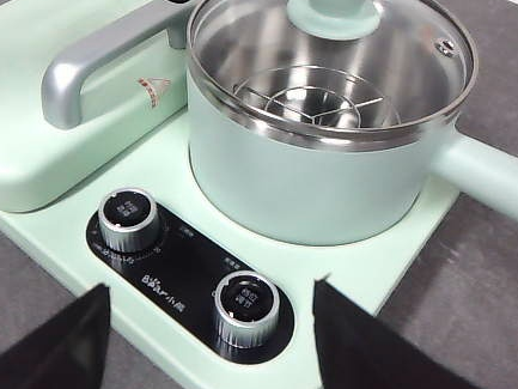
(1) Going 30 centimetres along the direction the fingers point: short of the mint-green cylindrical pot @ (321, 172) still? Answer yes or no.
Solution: no
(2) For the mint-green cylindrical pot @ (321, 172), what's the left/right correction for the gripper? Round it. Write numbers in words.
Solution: right by five centimetres
